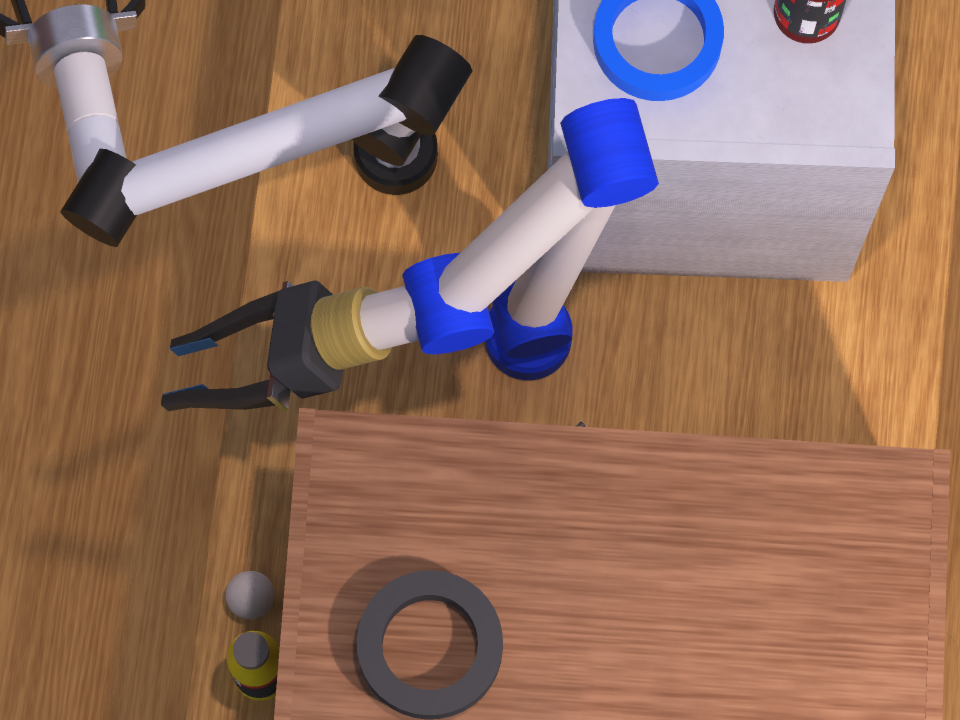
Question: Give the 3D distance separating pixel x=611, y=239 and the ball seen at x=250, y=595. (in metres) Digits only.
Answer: 0.44

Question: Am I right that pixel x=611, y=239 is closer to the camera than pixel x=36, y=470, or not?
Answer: Yep

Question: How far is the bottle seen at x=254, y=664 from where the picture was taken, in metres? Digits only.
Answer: 2.75

